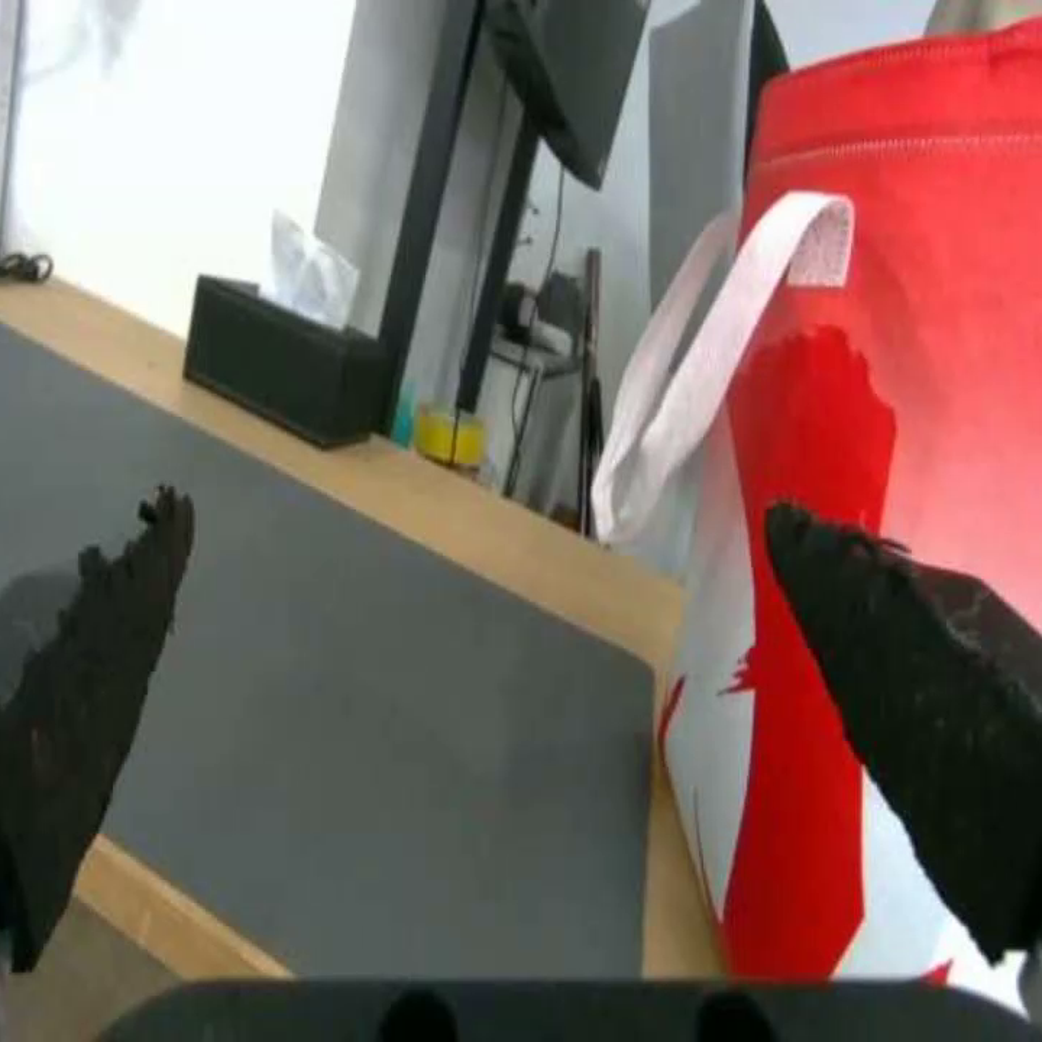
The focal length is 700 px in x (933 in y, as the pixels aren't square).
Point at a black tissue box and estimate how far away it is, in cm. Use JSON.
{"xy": [303, 374], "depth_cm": 84.4}
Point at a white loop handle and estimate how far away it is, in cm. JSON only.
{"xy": [803, 236], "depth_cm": 25.7}
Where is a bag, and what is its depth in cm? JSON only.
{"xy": [900, 366], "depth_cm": 23.1}
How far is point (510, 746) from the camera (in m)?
0.453
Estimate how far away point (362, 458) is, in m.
0.856
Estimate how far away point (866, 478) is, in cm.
24.3
